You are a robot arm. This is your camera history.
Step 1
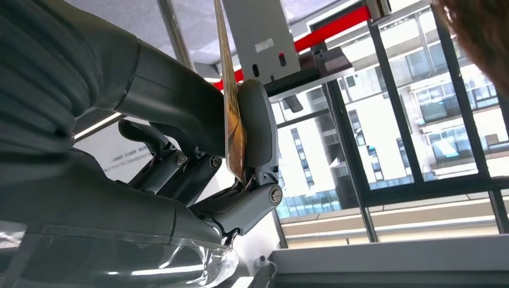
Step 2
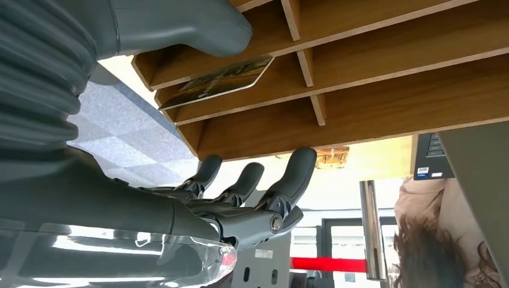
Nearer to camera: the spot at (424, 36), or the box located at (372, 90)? The spot at (424, 36)
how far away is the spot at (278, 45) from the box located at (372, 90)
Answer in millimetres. 70 millimetres
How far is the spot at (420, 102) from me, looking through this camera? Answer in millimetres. 142 millimetres
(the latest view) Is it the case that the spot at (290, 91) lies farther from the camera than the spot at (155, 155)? Nope
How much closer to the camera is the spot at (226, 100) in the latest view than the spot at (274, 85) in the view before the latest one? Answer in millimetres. 732 millimetres
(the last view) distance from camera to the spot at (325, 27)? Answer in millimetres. 121 millimetres
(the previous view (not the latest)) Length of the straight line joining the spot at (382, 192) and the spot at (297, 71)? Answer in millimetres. 2673 millimetres
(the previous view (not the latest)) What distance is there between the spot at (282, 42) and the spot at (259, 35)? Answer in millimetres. 90 millimetres
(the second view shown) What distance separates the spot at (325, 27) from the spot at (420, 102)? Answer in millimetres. 70 millimetres
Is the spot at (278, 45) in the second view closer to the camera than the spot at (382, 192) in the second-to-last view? Yep
